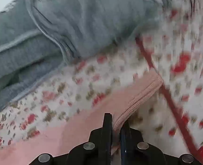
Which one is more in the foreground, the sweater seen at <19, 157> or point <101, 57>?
sweater seen at <19, 157>
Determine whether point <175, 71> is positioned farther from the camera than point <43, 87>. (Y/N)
N
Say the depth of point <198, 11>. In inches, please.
8.7
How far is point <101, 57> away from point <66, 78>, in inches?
3.0
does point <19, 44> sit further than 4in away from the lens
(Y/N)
Y
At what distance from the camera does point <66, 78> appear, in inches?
10.5
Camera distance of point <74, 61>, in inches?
11.3
